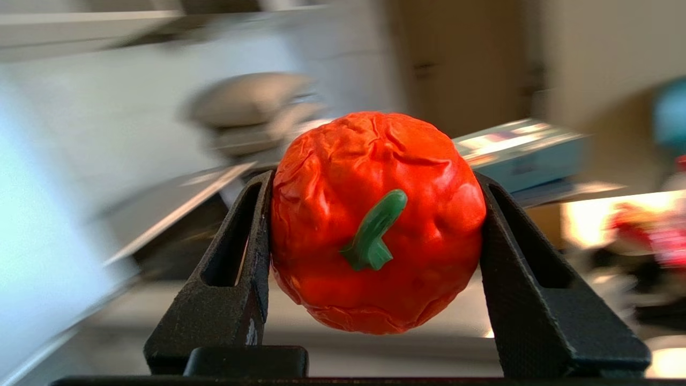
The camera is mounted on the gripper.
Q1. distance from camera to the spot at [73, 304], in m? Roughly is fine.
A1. 0.43 meters, roughly.

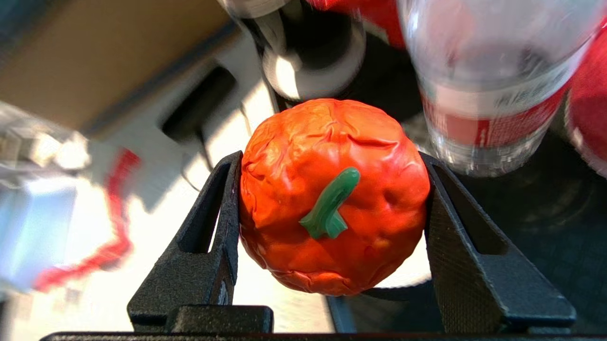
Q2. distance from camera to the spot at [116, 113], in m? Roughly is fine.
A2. 0.42 meters, roughly.

